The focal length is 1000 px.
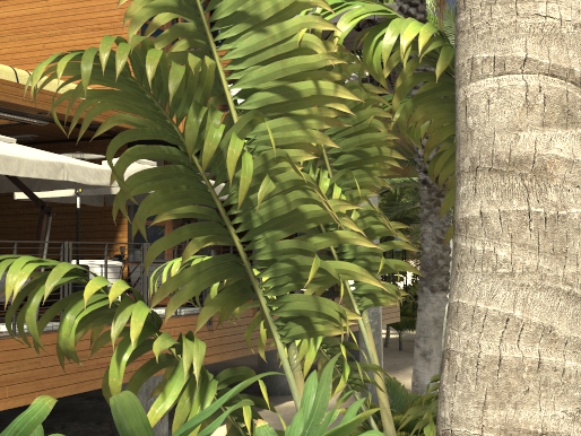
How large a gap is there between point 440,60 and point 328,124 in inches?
20.7

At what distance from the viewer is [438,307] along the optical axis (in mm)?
12342

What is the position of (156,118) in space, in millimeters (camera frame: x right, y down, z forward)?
(-488, -364, 3619)

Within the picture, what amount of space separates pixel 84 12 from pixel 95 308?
50.4 feet

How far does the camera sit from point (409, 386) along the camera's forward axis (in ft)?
65.4

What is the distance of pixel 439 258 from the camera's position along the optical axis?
40.6 ft

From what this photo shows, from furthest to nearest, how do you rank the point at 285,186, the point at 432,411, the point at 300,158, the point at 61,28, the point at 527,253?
1. the point at 61,28
2. the point at 432,411
3. the point at 300,158
4. the point at 285,186
5. the point at 527,253

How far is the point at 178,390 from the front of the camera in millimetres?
3505

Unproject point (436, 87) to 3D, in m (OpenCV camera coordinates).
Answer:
(0.62, -0.55, 4.24)

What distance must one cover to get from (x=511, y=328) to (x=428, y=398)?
7388 millimetres

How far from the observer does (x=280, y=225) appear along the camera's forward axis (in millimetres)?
3740

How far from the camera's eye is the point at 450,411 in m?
2.45

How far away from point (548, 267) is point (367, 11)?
5.59 ft

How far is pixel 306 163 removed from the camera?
5888 millimetres

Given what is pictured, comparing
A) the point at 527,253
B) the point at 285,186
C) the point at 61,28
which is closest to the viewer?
the point at 527,253

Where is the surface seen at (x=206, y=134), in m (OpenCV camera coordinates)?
(-0.28, -0.28, 3.34)

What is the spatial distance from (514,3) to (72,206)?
1619 cm

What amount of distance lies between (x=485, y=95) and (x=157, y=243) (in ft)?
5.95

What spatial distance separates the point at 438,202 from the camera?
491 inches

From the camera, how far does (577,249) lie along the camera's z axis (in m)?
2.35

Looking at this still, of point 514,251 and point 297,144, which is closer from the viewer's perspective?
point 514,251

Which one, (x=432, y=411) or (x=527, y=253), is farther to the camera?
(x=432, y=411)

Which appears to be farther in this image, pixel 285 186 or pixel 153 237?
pixel 153 237
